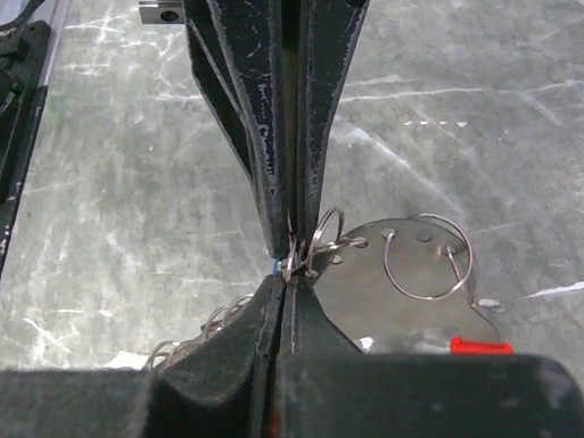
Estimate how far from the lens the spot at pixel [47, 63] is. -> 17.9 inches
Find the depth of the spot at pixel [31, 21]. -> 19.6 inches
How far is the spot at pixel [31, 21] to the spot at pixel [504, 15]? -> 17.5 inches
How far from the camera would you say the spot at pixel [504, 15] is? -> 11.4 inches
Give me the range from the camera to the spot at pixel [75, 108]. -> 16.0 inches
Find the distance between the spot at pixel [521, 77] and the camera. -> 10.5 inches
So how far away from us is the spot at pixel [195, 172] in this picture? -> 12.8 inches
